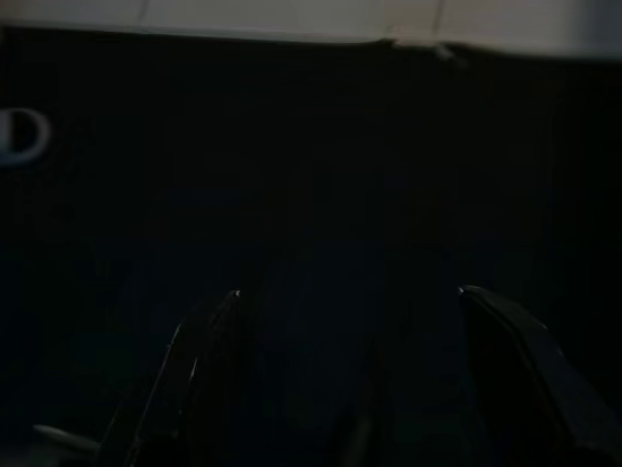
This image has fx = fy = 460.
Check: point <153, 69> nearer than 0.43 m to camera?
no
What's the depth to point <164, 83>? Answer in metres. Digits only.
0.820
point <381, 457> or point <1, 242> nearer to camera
point <381, 457>
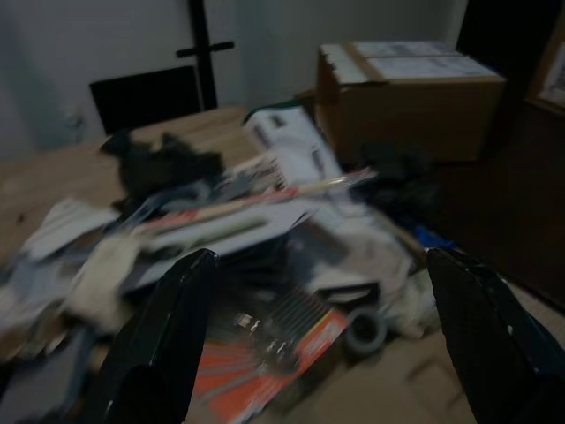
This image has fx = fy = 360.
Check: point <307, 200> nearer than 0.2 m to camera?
no
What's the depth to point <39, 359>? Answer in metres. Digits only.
0.205
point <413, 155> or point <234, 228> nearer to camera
point <234, 228>
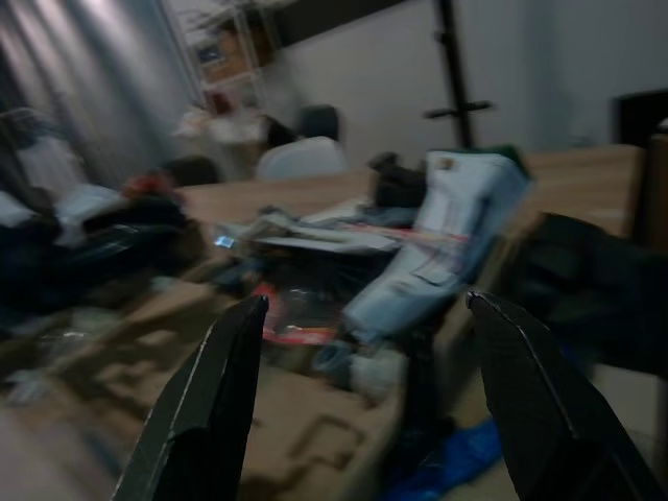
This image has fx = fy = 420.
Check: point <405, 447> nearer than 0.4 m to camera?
yes
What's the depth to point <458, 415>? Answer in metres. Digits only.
0.243
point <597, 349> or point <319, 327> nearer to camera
point <597, 349>
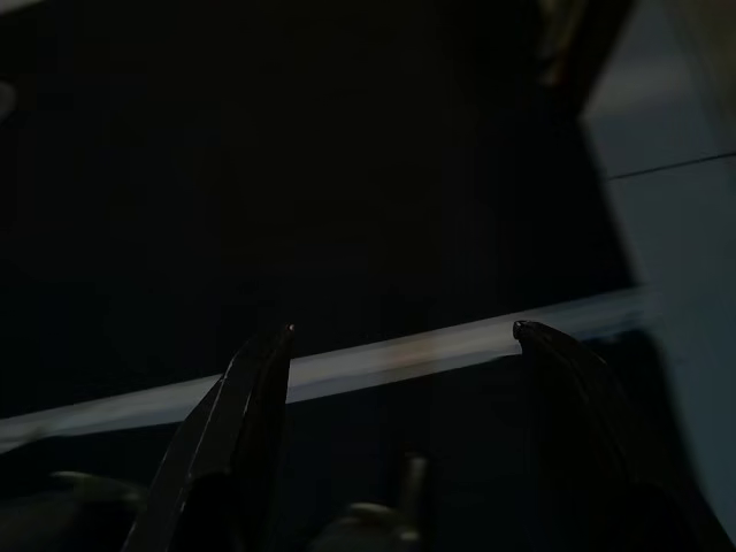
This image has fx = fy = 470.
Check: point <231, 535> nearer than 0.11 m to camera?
yes
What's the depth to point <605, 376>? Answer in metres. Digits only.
0.083
